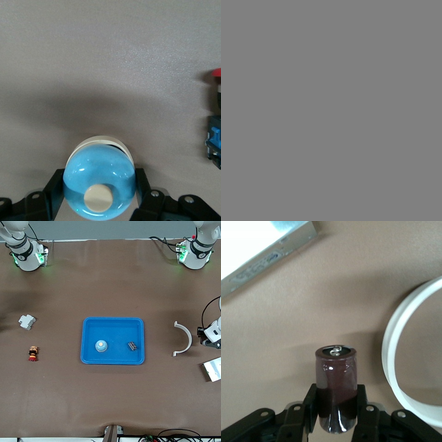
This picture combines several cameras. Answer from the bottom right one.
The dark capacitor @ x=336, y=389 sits twelve centimetres from the camera.
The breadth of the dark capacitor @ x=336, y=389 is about three centimetres.
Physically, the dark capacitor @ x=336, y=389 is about six centimetres in length.
